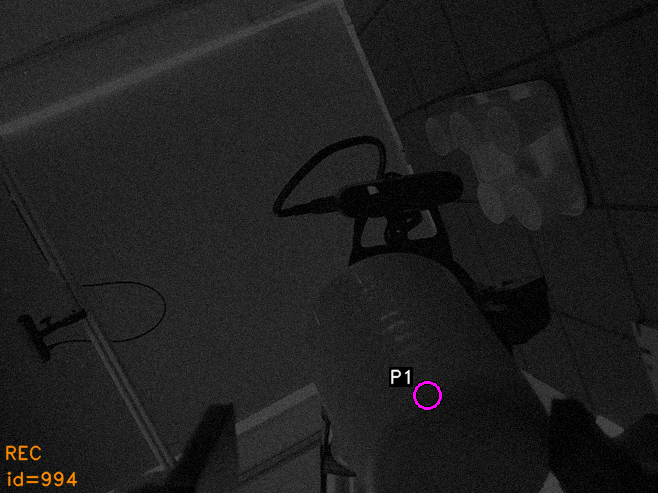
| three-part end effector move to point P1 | 10 millimetres right / 11 millimetres up / 13 millimetres back |
